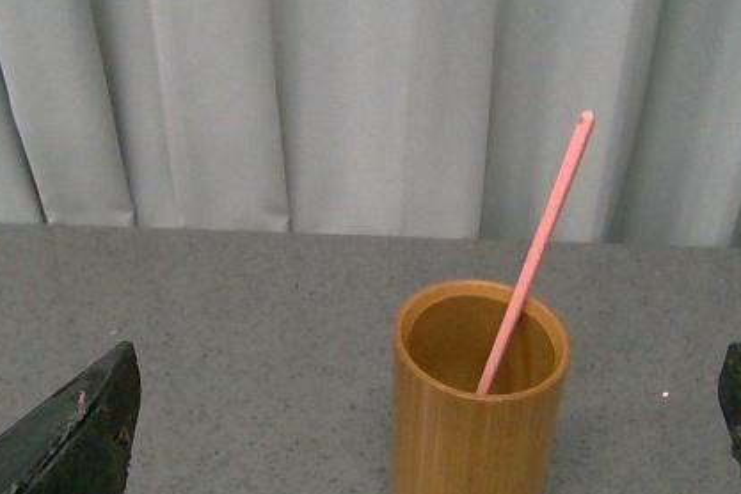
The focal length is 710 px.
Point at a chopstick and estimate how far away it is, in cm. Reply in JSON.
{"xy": [535, 249], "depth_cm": 34.5}
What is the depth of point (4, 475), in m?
0.07
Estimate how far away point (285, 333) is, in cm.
52.0
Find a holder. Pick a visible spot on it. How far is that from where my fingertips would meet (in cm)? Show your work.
Where the fingertips would meet: pixel (413, 361), depth ≈ 10.0 cm
Holder: pixel (480, 462), depth ≈ 31.6 cm
Forward = object depth − fingertip depth = 31.6 − 10.0 = 21.6 cm
Right of the fingertips ≈ 4.7 cm
Down from the fingertips ≈ 9.4 cm
Straight-line distance = √(forward² + right² + down²) = √(21.6² + 4.7² + 9.4²) = 24.0 cm
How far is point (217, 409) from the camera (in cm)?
45.7
